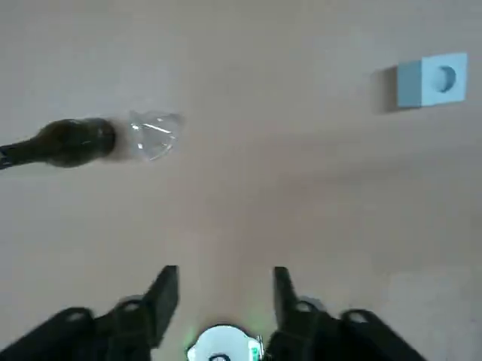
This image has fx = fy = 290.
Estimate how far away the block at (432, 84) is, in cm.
55.0
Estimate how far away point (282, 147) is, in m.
0.66
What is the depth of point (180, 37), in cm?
59.6
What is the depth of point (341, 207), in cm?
69.8
